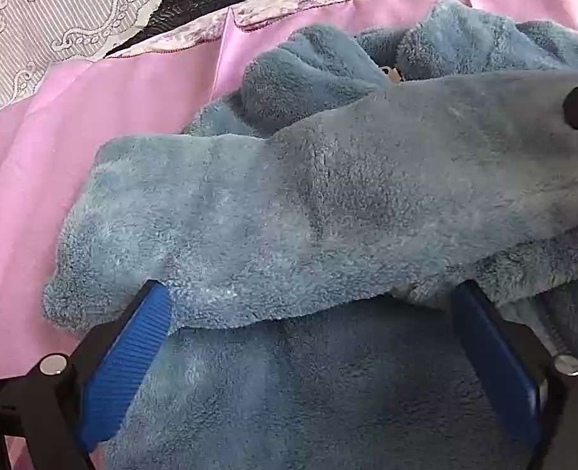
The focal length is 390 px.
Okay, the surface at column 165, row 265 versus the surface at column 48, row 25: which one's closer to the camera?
the surface at column 165, row 265
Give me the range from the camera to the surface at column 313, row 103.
0.200 meters
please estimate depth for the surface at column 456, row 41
0.198 meters
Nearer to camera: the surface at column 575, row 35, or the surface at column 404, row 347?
the surface at column 404, row 347
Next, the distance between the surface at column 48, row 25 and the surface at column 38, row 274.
0.438 meters
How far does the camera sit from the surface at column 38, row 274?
0.203 meters
